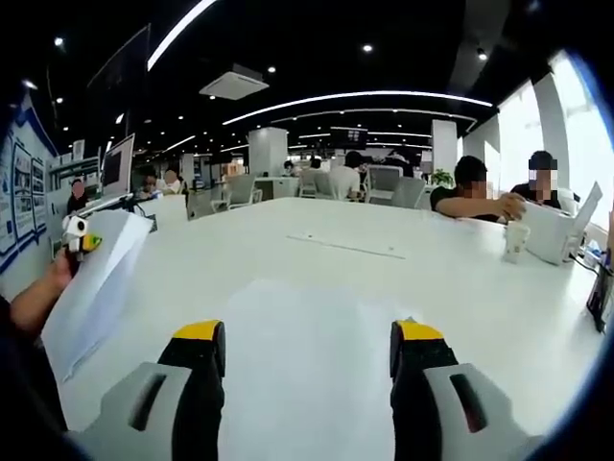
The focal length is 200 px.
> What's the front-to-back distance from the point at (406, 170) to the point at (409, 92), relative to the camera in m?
Approximately 0.83 m.
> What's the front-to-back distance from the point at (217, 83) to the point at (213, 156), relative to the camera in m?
Approximately 2.45 m.
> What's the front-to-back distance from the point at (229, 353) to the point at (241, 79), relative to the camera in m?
Approximately 2.17 m.
